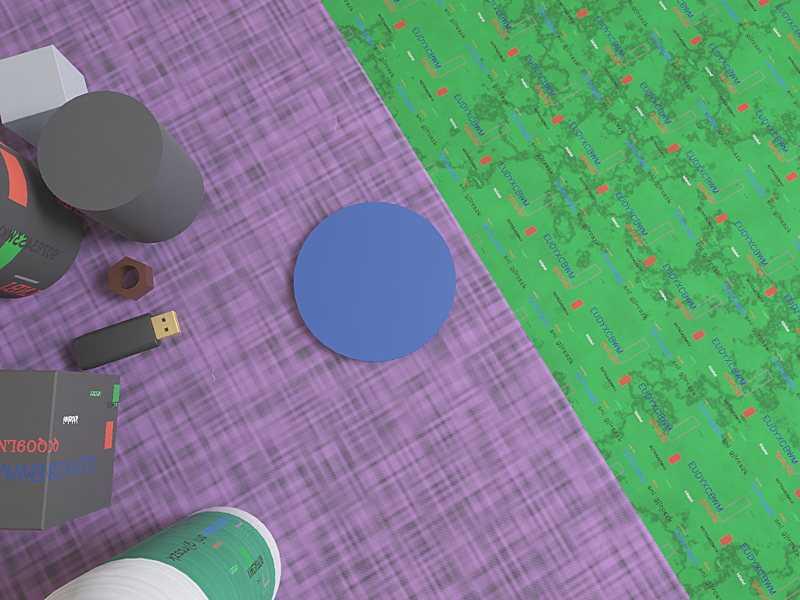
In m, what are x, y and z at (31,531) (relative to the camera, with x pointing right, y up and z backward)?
(-0.186, -0.117, -0.332)

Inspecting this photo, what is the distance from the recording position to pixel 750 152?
124.7 centimetres

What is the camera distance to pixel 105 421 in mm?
327

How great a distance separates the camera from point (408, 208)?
1.156 feet

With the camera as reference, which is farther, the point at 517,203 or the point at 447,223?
the point at 517,203

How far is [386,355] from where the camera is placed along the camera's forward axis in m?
0.341

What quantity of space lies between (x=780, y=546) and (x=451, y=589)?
107.0 centimetres

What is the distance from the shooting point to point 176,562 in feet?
0.757

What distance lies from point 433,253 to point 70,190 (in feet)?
0.575

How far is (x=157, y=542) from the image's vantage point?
0.250 metres

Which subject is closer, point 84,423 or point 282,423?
point 84,423

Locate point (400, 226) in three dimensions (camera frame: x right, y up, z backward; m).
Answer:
(0.000, 0.039, -0.351)

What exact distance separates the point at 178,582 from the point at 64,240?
0.634 ft

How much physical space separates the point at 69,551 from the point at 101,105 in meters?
0.219

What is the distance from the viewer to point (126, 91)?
1.203 feet

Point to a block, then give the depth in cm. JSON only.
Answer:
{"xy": [36, 90], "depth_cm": 33.1}

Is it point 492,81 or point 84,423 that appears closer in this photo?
point 84,423

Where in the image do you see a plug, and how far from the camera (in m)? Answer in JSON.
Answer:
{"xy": [124, 339], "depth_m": 0.339}

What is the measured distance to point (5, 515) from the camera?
27.1cm
